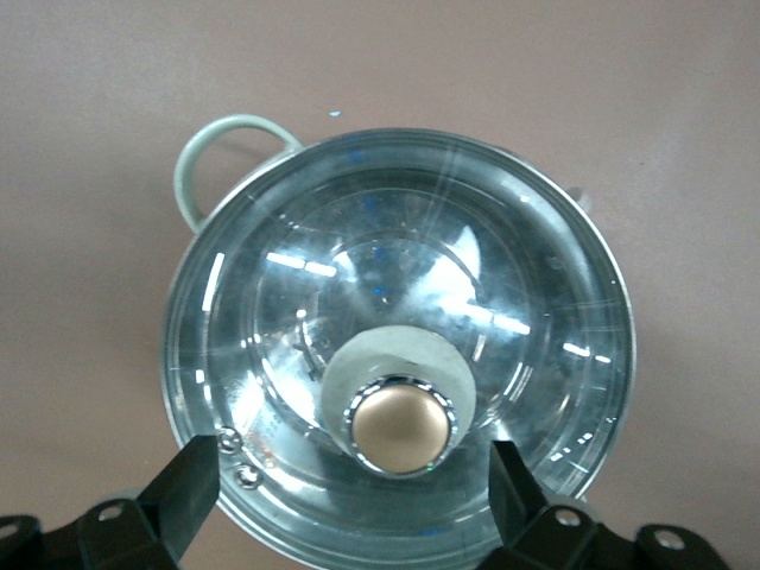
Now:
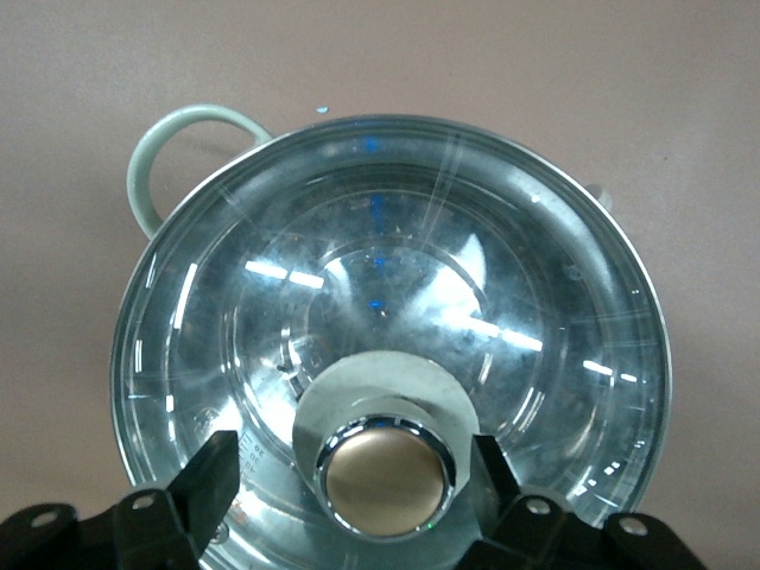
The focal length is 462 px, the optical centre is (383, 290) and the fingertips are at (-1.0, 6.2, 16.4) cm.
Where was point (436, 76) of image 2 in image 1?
[436, 84]
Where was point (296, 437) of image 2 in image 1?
[324, 397]
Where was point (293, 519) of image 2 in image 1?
[310, 477]
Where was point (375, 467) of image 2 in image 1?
[393, 416]
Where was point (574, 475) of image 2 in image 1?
[551, 443]
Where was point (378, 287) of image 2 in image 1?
[384, 275]
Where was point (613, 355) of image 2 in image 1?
[589, 338]
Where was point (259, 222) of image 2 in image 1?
[279, 218]
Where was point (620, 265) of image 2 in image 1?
[596, 259]
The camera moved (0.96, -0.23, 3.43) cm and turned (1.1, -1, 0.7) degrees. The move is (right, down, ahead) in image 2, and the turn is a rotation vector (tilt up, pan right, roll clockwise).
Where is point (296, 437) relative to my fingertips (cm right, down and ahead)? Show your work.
Match in image 1: (324, 397)
Lens distortion: small
With the camera's turn undone = (324, 397) rotated by (-1.1, 1, -0.7) degrees = (333, 407)
Parallax in x = 333 - 296 = 37 px
Pixels from centre = 333 - 383 = -50 px
Depth = (focal length * move right - pixels from centre * move ahead) / parallax = (462 * 0.96 - (-50) * 3.43) / 37 = (443.52 - (-171.5)) / 37 = 615.02 / 37 = 16.6 cm
Right of the camera = (x - centre x) * depth / focal length = (296 - 383) * 16.6 / 462 = -3.1 cm
Down from the camera = (y - centre y) * depth / focal length = (437 - 290) * 16.6 / 462 = 5.3 cm
From the fingertips = (right, down, depth) - fingertips = (-3.1, 5.3, 16.6) - (-1.0, 6.2, 16.4) = (-2.1, -0.9, 0.2) cm
Between the fingers? maybe
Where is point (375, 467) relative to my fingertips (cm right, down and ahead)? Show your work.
Match in image 1: (393, 416)
Lens distortion: small
With the camera's turn undone = (393, 416) rotated by (-1.1, 1, -0.7) degrees = (403, 425)
Parallax in y = 425 - 467 = -42 px
Pixels from centre = 425 - 290 = 135 px
Depth = (focal length * move down - pixels from centre * move ahead) / parallax = (462 * (-0.23) - 135 * 3.43) / (-42) = (-106.26 - 463.05) / (-42) = -569.31 / (-42) = 13.6 cm
Right of the camera = (x - centre x) * depth / focal length = (375 - 383) * 13.6 / 462 = -0.2 cm
Down from the camera = (y - centre y) * depth / focal length = (467 - 290) * 13.6 / 462 = 5.2 cm
From the fingertips = (right, down, depth) - fingertips = (-0.2, 5.2, 13.6) - (-1.0, 6.2, 16.4) = (0.8, -1.0, -2.8) cm
Between the fingers? maybe
